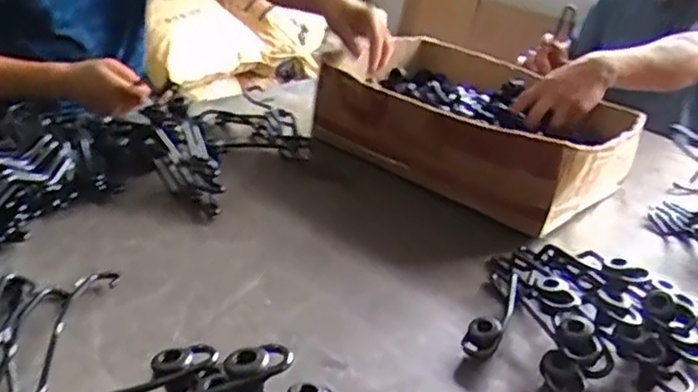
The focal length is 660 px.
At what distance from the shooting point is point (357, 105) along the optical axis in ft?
3.136

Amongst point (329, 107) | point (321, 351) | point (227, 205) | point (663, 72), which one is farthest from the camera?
point (663, 72)

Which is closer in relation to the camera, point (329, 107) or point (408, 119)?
point (408, 119)

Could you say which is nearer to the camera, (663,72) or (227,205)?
(227,205)

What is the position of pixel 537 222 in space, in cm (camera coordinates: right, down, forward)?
(23.7, 3.4, 83.1)

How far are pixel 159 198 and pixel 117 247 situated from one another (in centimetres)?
10.9

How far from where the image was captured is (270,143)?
100.1 centimetres

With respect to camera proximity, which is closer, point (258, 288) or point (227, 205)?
point (258, 288)

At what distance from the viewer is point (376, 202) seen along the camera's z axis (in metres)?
1.053

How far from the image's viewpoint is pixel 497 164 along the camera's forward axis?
836 mm

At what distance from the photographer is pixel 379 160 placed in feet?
3.260

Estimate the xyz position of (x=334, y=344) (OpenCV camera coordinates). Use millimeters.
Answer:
(-14, 145, 644)

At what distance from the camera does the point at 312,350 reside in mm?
638

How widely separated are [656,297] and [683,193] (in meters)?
0.487

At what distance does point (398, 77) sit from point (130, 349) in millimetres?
705

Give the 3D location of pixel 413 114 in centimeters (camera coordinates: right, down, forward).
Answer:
(8.7, -11.1, 89.7)

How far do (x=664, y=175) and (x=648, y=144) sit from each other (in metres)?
0.114

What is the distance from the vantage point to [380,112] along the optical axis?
93.3cm

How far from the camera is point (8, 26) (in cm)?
102.7

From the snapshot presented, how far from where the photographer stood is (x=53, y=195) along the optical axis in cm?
76.1

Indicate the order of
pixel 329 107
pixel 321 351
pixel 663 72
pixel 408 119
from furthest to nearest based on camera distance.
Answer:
pixel 663 72
pixel 329 107
pixel 408 119
pixel 321 351

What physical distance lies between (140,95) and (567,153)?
62.6 centimetres

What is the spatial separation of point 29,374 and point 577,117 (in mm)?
869
